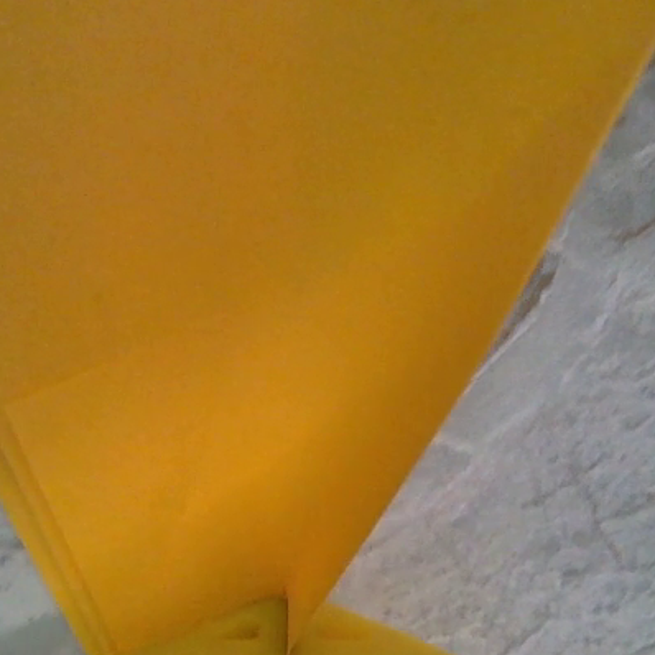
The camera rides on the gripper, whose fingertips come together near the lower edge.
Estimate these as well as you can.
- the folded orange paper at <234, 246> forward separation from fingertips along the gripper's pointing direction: 1.8 cm
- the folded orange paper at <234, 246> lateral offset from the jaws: left 0.7 cm
